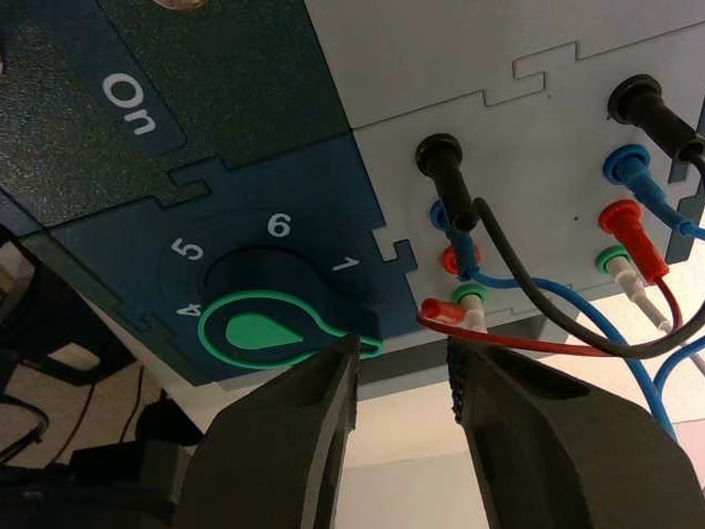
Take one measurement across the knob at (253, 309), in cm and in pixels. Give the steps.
Real span ~ 5.2 cm
Endpoints: (201, 316), (345, 297)
Span in the image = sqrt((345 - 201)**2 + (316 - 297)**2) = 145 px
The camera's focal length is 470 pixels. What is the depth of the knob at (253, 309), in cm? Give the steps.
Depth = focal length * real span / span in the image = 470 * 5.2 / 145 = 16.9 cm
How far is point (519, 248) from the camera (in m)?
0.176
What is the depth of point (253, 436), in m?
0.075
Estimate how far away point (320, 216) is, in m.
0.155
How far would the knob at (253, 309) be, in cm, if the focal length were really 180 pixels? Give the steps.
Depth = focal length * real span / span in the image = 180 * 5.2 / 145 = 6.5 cm
